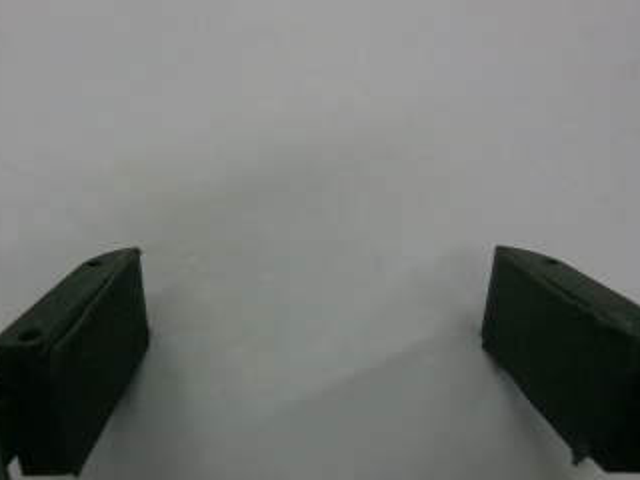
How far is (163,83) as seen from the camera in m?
0.161

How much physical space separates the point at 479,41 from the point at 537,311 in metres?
0.142

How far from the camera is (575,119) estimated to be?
17.3 centimetres

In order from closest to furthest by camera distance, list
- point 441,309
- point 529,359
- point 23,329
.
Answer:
1. point 23,329
2. point 529,359
3. point 441,309

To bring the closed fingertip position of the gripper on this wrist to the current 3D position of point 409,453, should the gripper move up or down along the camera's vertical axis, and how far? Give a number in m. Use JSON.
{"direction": "down", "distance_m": 0.051}

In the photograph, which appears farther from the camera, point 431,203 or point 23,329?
point 431,203

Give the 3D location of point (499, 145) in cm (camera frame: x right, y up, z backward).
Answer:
(6.5, 3.5, -16.5)

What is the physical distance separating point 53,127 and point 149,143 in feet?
0.117

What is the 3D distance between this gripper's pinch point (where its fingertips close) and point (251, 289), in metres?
0.030

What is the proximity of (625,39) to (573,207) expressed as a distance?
0.313 feet

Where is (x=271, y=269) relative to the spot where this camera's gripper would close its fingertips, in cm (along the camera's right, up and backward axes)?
(-1.5, -0.2, -2.3)

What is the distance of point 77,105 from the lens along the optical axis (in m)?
0.153

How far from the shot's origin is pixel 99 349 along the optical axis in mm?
76

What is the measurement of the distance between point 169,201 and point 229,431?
75mm

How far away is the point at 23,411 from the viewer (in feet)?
0.206

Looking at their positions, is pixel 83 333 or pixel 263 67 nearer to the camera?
pixel 83 333

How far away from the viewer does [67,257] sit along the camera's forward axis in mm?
132

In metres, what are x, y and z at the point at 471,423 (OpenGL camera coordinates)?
(0.042, -0.051, -0.125)

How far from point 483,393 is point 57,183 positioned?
15.1 centimetres

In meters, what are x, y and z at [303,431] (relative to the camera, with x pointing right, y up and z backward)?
(-0.005, -0.053, -0.120)

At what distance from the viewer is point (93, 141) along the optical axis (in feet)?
0.484

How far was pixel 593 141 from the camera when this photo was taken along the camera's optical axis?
16.8 centimetres

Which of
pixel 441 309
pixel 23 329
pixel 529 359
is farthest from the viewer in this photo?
pixel 441 309

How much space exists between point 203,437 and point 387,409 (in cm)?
5.2

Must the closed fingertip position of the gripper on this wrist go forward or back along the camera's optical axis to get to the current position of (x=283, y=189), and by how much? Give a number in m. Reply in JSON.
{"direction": "forward", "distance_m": 0.034}

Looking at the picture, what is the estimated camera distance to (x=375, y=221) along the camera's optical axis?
5.76 inches

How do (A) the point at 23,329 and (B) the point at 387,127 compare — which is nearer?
(A) the point at 23,329
